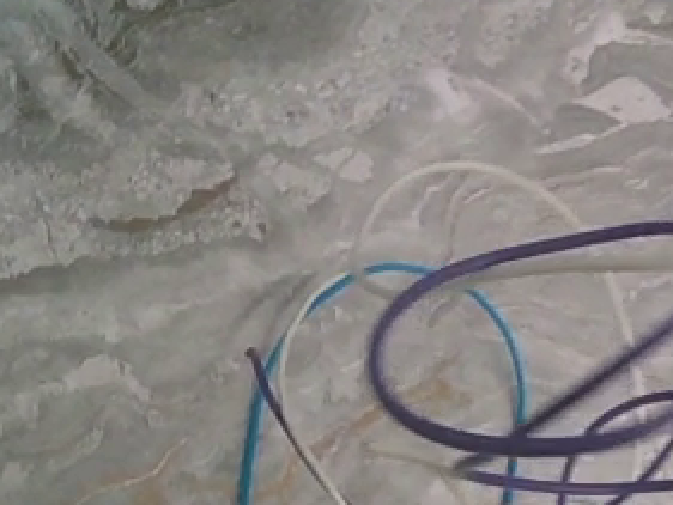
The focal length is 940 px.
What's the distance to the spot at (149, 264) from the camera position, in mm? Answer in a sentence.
The distance from the camera to the spot at (149, 264) is 243 mm.
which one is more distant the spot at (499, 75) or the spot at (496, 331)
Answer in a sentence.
Between the spot at (499, 75) and the spot at (496, 331), the more distant from the lens is the spot at (499, 75).
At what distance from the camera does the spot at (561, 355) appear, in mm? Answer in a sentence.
The camera is separated from the spot at (561, 355) by 263 mm.
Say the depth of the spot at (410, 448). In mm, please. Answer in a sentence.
From the viewpoint of this photo, the spot at (410, 448) is 239 mm away.
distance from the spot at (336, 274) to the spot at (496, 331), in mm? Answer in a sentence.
A straight line from the spot at (336, 274) to the spot at (496, 331) would be 48 mm long.
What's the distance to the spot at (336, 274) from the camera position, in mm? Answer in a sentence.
The distance from the camera to the spot at (336, 274) is 256 mm.
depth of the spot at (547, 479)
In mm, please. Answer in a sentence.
The distance from the camera to the spot at (547, 479) is 244 mm.
